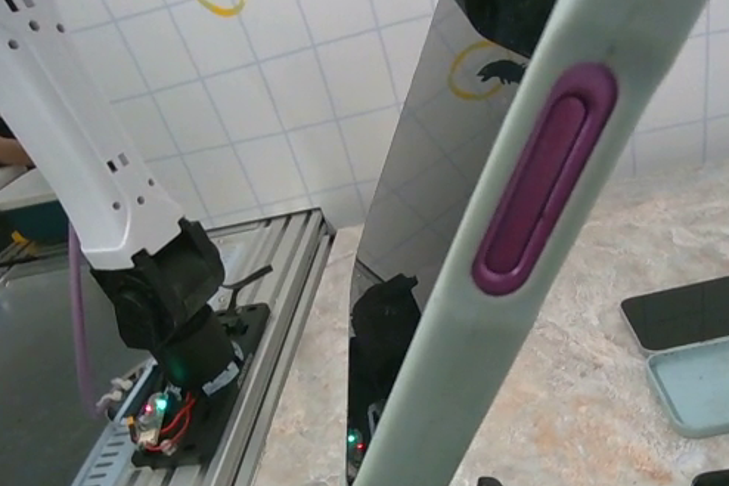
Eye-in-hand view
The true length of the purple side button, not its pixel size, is 2.3 centimetres.
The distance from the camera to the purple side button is 4.8 centimetres.
